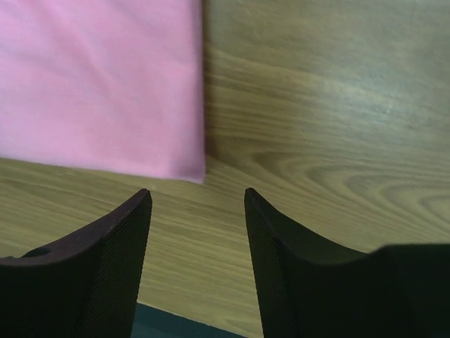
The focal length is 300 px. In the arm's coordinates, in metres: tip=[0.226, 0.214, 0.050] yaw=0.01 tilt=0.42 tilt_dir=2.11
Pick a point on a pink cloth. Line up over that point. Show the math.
Pink cloth: pixel (81, 61)
Spot straight below the gripper: (210, 163)
Error right in the picture ≈ -0.067 m
Error up in the picture ≈ 0.057 m
Picture right, in the arm's axes = (cos(yaw), sin(yaw)) = (cos(0.01), sin(0.01)) = (1.000, 0.010)
Picture up, in the arm's axes = (-sin(yaw), cos(yaw)) = (-0.010, 1.000)
Move = error right × picture right + error up × picture up = -0.067 × (1.000, 0.010) + 0.057 × (-0.010, 1.000) = (-0.068, 0.056) m
New position = tip + move = (0.226, 0.214) + (-0.068, 0.056) = (0.158, 0.270) m
Length of the move = √((-0.068)² + 0.056²) = 0.088 m
Lined up before the move (within 0.02 m)? 0.088 ≥ 0.02, so no
